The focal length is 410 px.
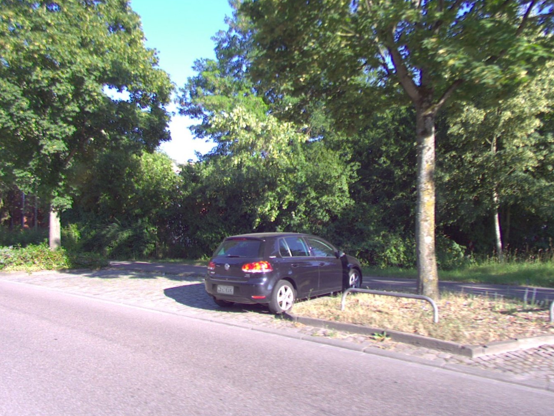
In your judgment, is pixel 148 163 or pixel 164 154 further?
pixel 164 154

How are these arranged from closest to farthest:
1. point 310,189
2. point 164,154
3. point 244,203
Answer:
point 310,189, point 244,203, point 164,154

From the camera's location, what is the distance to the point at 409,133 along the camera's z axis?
15237mm

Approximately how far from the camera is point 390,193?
16111 millimetres

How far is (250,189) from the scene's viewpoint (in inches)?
709

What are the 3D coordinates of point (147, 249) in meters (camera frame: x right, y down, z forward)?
(-7.22, 2.26, 22.72)

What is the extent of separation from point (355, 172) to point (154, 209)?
1214 centimetres

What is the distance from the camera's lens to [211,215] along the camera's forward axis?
1970cm

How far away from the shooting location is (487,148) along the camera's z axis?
13.0m

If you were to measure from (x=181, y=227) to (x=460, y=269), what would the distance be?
650 inches

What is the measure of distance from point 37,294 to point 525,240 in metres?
17.9

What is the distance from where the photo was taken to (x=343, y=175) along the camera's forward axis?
15.8 metres

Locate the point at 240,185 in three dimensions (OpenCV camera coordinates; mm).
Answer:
(-1640, -940, 18143)

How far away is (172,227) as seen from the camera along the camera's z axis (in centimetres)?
2367

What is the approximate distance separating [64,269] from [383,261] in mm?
12485

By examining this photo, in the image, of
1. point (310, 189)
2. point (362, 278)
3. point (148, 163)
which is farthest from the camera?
point (148, 163)

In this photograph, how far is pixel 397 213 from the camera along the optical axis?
50.9ft

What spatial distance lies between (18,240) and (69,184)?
60.3 feet

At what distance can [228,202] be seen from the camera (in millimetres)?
19423

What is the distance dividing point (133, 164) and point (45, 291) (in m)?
11.8

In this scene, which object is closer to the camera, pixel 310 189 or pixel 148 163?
pixel 310 189

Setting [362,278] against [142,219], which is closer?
[362,278]

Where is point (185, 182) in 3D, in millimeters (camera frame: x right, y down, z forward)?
(-4472, -1191, 20079)
